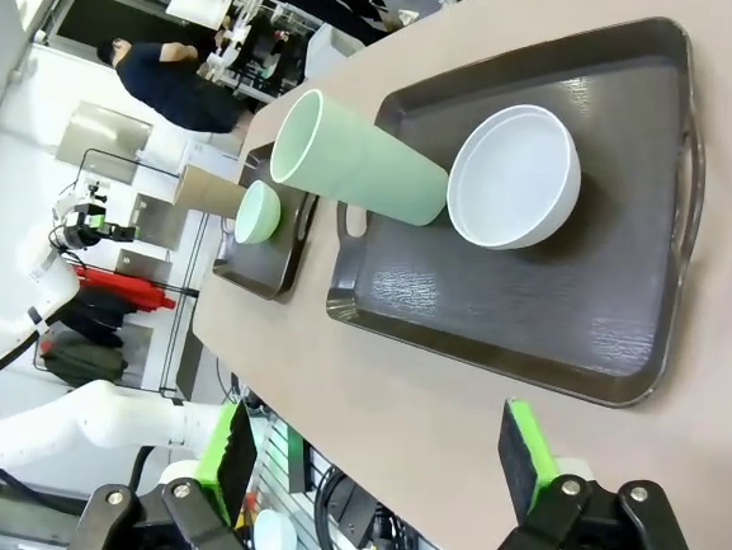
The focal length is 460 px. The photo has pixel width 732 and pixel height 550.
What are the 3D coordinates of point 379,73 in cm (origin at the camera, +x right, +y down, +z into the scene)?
(2.1, -29.8, 64.2)

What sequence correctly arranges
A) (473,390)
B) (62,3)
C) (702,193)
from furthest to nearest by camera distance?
1. (62,3)
2. (473,390)
3. (702,193)

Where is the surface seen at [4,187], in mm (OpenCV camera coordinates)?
(-3041, -745, 3006)

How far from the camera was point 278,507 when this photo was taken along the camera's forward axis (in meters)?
0.844

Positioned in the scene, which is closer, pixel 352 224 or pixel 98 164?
pixel 352 224

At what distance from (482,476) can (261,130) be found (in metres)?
0.937

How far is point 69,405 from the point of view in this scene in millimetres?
814

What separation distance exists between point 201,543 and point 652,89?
1.261 feet

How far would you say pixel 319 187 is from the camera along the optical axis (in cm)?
38.4

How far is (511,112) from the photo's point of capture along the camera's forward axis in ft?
1.111

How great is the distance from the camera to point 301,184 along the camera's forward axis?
0.383 m

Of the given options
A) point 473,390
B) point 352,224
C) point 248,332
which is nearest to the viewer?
point 473,390

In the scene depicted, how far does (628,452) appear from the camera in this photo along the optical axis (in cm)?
25.1

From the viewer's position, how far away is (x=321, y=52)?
98.23 inches

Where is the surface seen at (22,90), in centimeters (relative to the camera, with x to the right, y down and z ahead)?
(-293.2, -157.8, 294.9)

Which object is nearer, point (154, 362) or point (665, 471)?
point (665, 471)

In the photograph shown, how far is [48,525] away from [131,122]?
4030mm

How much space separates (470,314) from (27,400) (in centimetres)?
455.2

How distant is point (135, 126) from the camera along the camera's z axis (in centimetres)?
358.5

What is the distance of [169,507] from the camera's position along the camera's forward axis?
0.088m

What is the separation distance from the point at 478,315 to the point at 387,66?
421mm

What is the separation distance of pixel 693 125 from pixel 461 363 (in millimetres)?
267
